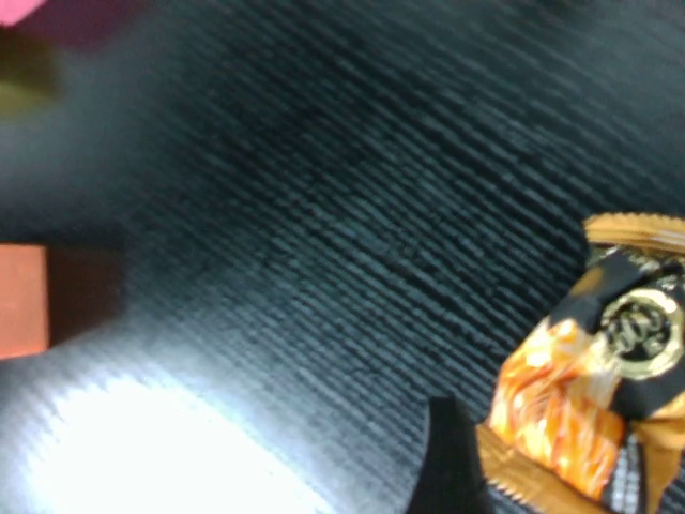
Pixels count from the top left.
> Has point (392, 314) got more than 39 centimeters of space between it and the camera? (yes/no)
No
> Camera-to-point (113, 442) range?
The depth is 21 centimeters.
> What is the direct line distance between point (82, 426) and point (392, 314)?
I'd say 11 centimeters.
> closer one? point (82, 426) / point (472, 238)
Point (472, 238) is nearer.
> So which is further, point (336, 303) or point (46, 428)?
It would be point (46, 428).
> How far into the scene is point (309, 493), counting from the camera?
That's 19 centimeters.
